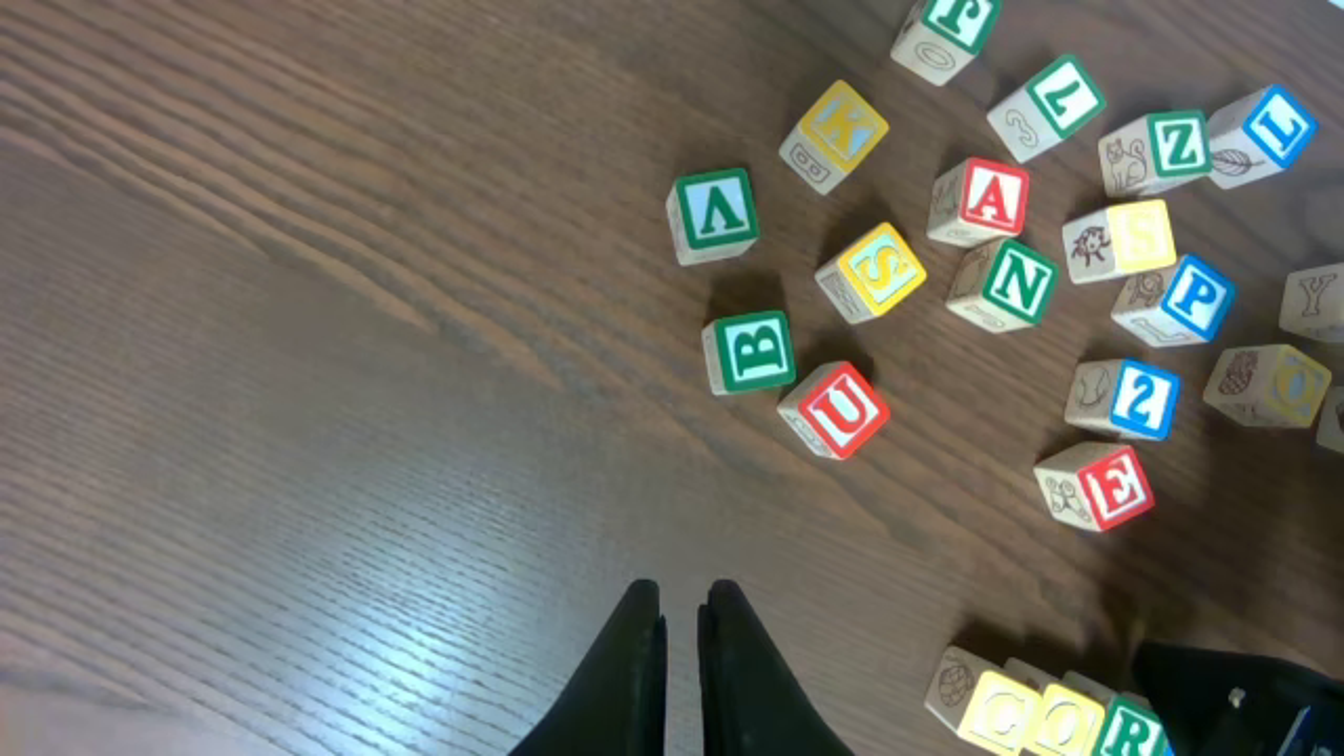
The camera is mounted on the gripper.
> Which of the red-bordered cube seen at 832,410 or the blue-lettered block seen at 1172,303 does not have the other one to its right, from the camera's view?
The blue-lettered block
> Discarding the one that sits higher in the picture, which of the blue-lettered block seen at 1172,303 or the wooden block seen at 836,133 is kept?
The blue-lettered block
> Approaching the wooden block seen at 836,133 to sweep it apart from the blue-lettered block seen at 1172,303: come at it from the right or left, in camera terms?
Right
